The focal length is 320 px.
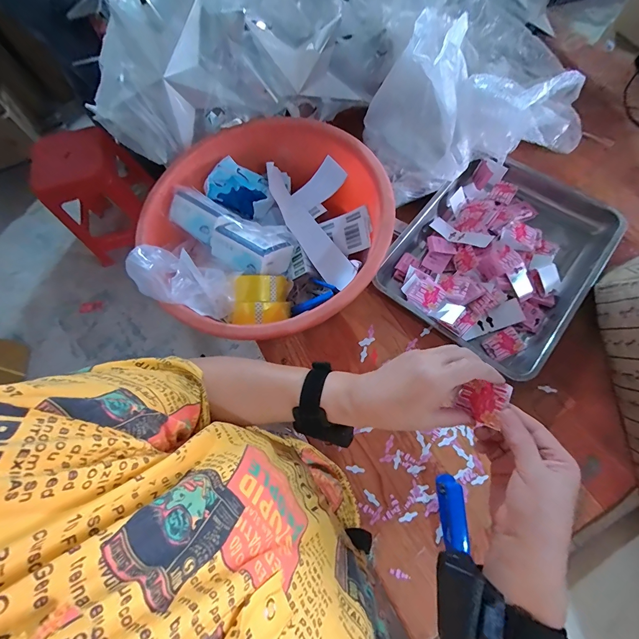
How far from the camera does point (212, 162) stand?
0.647 meters

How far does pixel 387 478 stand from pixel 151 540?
0.448 meters

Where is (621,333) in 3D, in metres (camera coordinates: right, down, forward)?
(0.488, 0.023, 0.522)

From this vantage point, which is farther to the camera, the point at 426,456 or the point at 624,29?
the point at 624,29

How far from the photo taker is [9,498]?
146 mm

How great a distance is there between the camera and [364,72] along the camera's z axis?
667mm

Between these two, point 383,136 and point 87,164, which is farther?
point 87,164

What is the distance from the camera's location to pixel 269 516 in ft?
0.782

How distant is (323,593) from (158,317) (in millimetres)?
1418

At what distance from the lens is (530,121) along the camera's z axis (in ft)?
1.933

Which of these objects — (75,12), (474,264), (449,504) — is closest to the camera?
(449,504)

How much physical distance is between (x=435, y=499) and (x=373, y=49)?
0.836m

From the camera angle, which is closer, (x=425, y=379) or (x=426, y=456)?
(x=425, y=379)

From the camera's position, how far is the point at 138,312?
4.808ft

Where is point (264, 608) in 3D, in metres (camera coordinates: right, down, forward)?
(-0.034, 0.179, 0.200)

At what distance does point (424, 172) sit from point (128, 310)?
1.386 metres

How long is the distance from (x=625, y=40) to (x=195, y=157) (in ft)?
6.767

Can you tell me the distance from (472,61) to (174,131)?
1.971ft

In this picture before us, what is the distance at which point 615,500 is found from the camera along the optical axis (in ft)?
1.687

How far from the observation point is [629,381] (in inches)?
19.69

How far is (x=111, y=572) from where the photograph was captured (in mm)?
156

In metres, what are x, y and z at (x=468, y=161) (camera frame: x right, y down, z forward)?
(0.315, -0.335, 0.683)

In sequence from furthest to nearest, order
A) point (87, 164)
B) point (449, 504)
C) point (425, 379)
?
point (87, 164) > point (449, 504) > point (425, 379)
